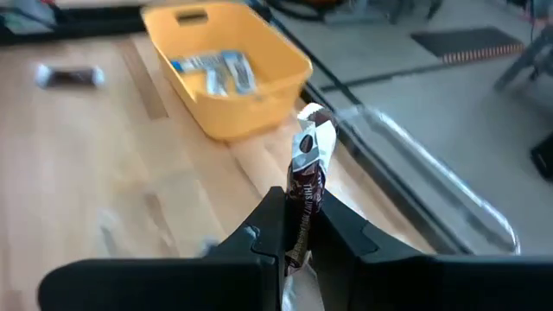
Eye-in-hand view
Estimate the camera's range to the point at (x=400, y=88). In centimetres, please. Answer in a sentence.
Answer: The photo places the point at (x=400, y=88) at a depth of 205.2 centimeters.
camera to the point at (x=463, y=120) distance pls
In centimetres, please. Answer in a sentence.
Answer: The point at (x=463, y=120) lies at roughly 193.5 centimeters from the camera.
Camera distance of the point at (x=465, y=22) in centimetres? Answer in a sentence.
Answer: The distance between the camera and the point at (x=465, y=22) comes out to 321.5 centimeters.
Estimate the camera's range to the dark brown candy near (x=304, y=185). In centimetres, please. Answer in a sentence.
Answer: From the look of it, the dark brown candy near (x=304, y=185) is 8.6 centimeters from the camera.
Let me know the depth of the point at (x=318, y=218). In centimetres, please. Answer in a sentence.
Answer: In this image, the depth of the point at (x=318, y=218) is roughly 8.5 centimeters.
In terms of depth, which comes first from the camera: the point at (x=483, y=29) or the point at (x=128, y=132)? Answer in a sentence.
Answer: In the depth comparison of the point at (x=483, y=29) and the point at (x=128, y=132), the closer one is the point at (x=128, y=132).
